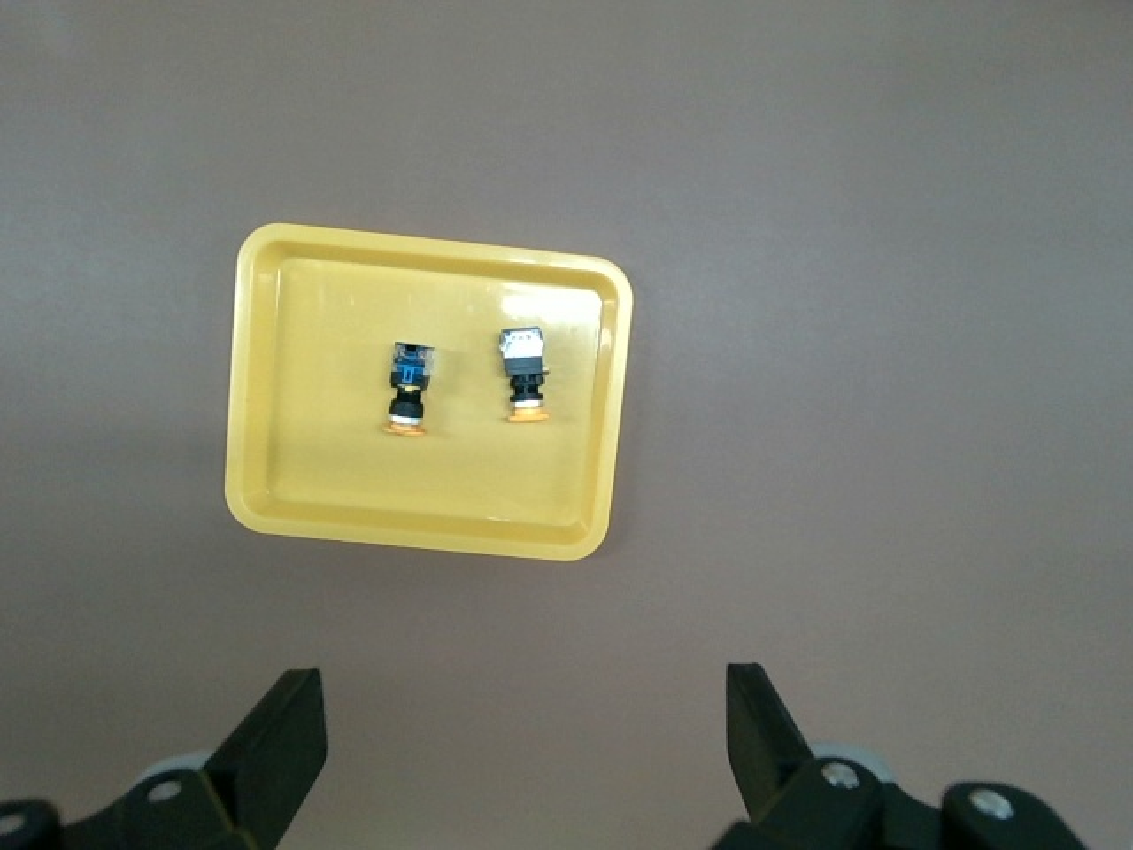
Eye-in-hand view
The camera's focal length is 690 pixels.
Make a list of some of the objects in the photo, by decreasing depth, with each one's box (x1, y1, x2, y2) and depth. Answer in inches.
- yellow tray: [225, 225, 632, 560]; 23.5 in
- small toy figure: [499, 328, 549, 423]; 22.7 in
- small toy figure: [384, 342, 434, 436]; 22.4 in

